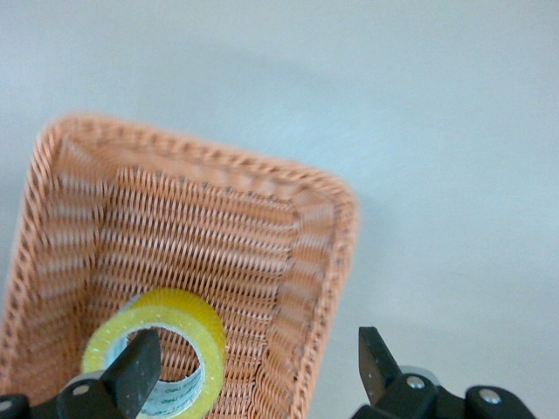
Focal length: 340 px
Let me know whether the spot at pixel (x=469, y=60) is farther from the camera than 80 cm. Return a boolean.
false
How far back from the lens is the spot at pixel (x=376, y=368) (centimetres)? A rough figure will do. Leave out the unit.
12
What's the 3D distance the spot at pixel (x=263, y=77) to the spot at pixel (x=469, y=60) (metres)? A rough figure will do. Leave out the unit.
0.20
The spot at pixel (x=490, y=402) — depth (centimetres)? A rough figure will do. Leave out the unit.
9
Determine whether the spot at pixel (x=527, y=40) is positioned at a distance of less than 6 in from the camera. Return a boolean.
false
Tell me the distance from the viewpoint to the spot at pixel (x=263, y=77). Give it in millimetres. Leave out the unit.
309
